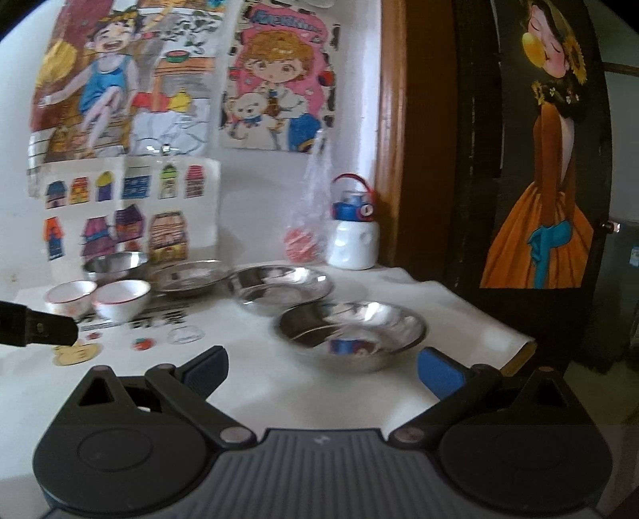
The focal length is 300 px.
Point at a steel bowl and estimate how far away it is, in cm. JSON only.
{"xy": [267, 289], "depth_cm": 45.0}
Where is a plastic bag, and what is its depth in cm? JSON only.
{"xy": [304, 240], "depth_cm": 61.1}
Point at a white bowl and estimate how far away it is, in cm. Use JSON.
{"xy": [120, 292], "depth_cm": 37.4}
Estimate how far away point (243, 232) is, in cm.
61.4
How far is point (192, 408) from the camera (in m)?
0.064
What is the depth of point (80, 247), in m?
0.427
